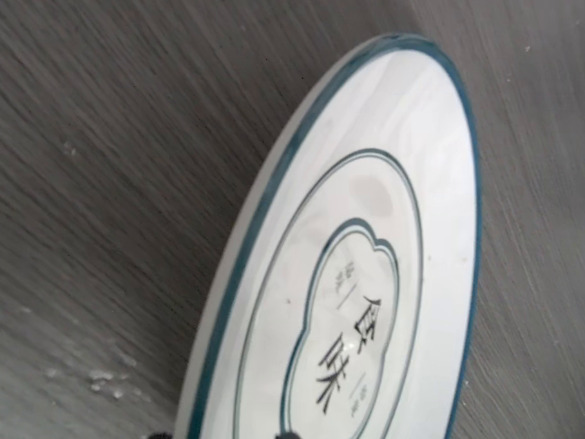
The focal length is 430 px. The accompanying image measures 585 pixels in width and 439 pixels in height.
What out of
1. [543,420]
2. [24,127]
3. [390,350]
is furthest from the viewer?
[543,420]

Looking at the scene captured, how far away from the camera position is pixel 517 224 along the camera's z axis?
0.911ft

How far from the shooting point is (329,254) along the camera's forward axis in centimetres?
15.8

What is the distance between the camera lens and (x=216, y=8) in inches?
5.09

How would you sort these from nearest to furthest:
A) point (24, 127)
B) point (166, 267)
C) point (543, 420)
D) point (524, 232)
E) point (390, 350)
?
point (24, 127) < point (166, 267) < point (390, 350) < point (524, 232) < point (543, 420)

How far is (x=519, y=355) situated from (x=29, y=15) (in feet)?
1.067

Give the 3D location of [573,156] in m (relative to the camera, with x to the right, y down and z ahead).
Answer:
(0.175, -0.037, 0.310)

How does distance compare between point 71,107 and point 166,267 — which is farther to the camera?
point 166,267

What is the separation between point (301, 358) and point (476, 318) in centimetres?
14.9

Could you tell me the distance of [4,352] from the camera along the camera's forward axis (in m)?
0.106

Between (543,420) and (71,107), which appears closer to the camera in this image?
(71,107)

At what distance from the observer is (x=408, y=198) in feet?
0.608

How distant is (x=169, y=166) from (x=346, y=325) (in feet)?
0.296

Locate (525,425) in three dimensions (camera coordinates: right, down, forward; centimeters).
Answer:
(15.8, 13.5, 33.7)

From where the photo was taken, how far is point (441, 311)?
0.221 metres

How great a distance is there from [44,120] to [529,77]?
248 mm

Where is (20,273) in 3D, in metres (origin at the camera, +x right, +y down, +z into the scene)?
(-0.073, 0.013, 0.105)

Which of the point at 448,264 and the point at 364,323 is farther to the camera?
the point at 448,264

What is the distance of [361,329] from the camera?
180mm

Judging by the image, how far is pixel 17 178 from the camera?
0.101m

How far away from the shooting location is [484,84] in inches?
9.06

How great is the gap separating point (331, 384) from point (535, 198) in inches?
7.31

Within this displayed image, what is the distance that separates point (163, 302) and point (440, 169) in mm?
127
